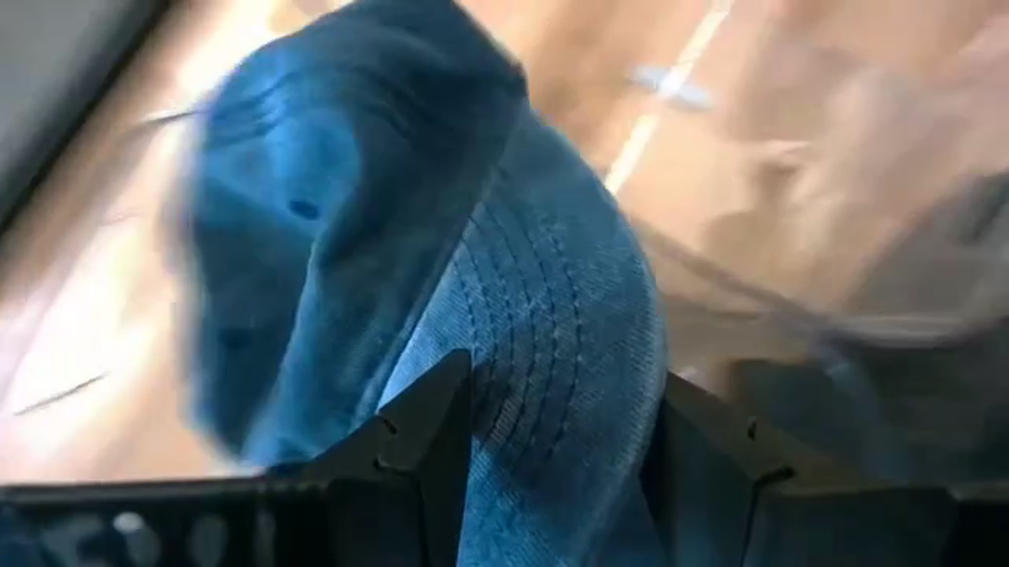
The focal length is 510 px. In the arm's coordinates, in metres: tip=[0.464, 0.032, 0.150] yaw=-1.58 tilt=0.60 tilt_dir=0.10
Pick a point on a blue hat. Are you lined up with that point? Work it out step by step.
Blue hat: pixel (344, 233)
Where the gripper would land, going straight down: (556, 377)
Error right in the picture ≈ -0.055 m
Error up in the picture ≈ 0.039 m
Picture right, in the arm's axes = (cos(yaw), sin(yaw)) = (cos(-1.58), sin(-1.58)) = (-0.009, -1.000)
Picture up, in the arm's axes = (-sin(yaw), cos(yaw)) = (1.000, -0.009)
Move = error right · picture right + error up · picture up = -0.055 · (-0.009, -1.000) + 0.039 · (1.000, -0.009) = (0.039, 0.055) m
Goal = tip + move = (0.464, 0.032) + (0.039, 0.055) = (0.503, 0.087) m
Length of the move = √(0.039² + 0.055²) = 0.067 m
Lined up (within 0.02 m)? 0.067 ≥ 0.02, so no
